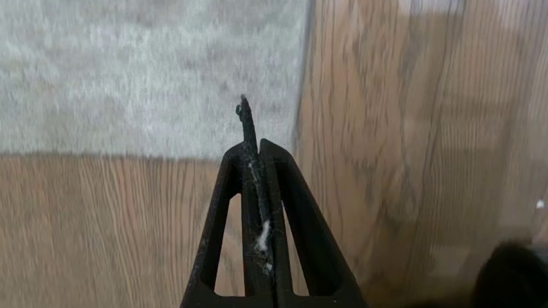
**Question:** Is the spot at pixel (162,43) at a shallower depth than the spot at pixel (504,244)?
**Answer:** yep

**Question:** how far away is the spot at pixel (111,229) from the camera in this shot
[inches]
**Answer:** approx. 20.0 inches

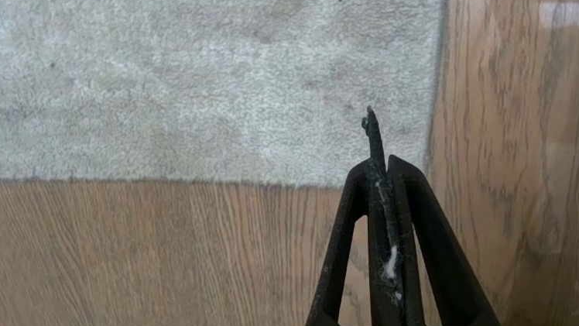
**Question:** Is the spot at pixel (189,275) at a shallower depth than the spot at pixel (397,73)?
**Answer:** nope

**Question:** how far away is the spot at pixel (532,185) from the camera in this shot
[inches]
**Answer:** approx. 18.4 inches

